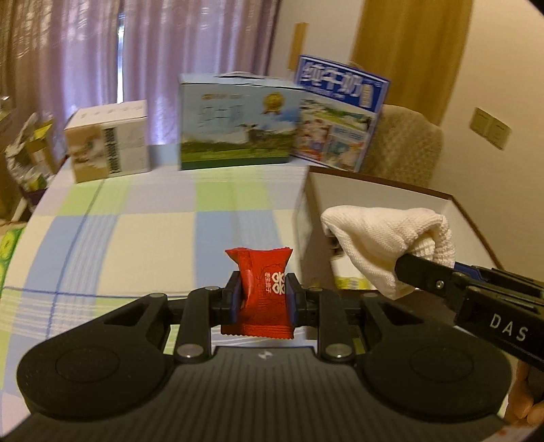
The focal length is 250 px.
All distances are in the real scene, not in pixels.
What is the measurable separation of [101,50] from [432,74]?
157.3cm

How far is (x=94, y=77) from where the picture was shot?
1.03 m

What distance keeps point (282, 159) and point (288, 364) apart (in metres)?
0.61

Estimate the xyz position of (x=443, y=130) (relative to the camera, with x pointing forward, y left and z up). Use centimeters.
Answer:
(80.7, -72.9, 35.3)

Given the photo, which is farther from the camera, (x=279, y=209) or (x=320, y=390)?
(x=279, y=209)

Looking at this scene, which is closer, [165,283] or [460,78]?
[165,283]

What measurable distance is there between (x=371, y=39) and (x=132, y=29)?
1.19 meters

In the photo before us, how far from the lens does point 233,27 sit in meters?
1.09

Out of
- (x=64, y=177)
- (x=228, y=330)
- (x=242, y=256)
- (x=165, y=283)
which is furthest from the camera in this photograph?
(x=64, y=177)

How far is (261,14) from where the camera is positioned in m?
1.05

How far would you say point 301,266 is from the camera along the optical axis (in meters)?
0.37

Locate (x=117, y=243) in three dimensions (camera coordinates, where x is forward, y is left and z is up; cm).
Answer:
(36.7, 24.4, -4.5)

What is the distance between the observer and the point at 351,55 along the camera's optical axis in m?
0.59

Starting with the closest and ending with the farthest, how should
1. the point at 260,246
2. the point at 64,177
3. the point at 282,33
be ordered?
the point at 260,246, the point at 64,177, the point at 282,33

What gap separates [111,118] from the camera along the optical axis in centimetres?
42.1

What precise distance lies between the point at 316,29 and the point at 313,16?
0.08 m

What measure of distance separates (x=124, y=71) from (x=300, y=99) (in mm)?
1143

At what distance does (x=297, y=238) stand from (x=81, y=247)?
37.1cm

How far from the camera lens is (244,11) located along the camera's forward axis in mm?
1024

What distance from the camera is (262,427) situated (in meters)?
0.04

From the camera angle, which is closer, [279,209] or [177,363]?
[177,363]

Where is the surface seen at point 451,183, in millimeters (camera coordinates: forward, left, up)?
(811, -740, 134)

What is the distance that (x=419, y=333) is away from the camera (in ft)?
0.20
